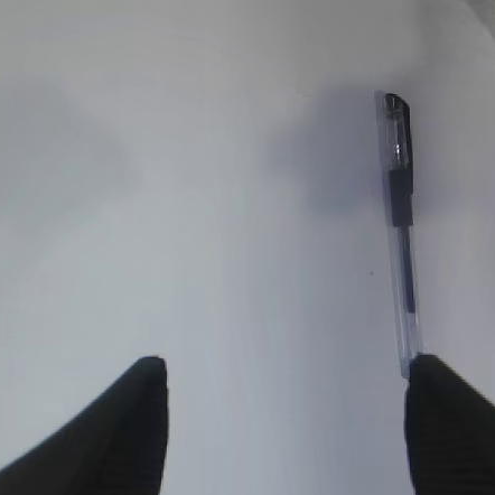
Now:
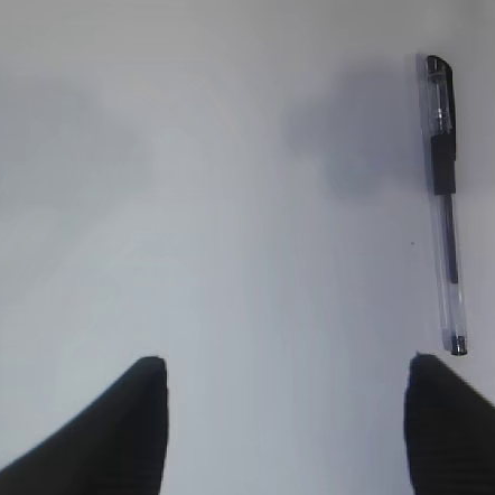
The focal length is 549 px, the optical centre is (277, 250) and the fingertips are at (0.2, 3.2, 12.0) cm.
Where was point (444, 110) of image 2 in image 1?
[401, 146]
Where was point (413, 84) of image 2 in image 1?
[374, 118]
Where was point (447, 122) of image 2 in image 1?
[404, 157]
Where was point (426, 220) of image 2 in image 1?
[385, 247]
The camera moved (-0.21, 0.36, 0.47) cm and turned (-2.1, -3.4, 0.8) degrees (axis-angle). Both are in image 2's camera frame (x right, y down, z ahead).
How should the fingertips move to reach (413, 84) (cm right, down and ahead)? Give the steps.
Same point in image 1: (374, 118)
Lens distortion: small, but there's too little parallax to triangulate reliably
Depth ≈ 27.8 cm
Right of the camera = (x − centre x) × depth / focal length = (413 − 277) × 27.8 / 549 = 6.9 cm
Down from the camera = (y − centre y) × depth / focal length = (84 − 250) × 27.8 / 549 = -8.4 cm
From the fingertips = (right, down, depth) − fingertips = (6.9, -8.4, 27.8) − (0.2, 3.2, 12.0) = (6.7, -11.6, 15.8) cm
Would the fingertips close on that exact spot? no
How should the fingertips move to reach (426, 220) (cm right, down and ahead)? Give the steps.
Same point in image 1: (385, 247)
Lens distortion: small
With the camera's turn undone = (385, 247) rotated by (2.1, 3.4, -0.8) degrees = (419, 225)
Shift in x = 419 − 426 = -7 px, too small to triangulate
Depth ≈ 28.3 cm
Right of the camera = (x − centre x) × depth / focal length = (426 − 277) × 28.3 / 549 = 7.7 cm
Down from the camera = (y − centre y) × depth / focal length = (220 − 250) × 28.3 / 549 = -1.5 cm
From the fingertips = (right, down, depth) − fingertips = (7.7, -1.5, 28.3) − (0.2, 3.2, 12.0) = (7.5, -4.7, 16.3) cm
Would the fingertips close on that exact spot? no
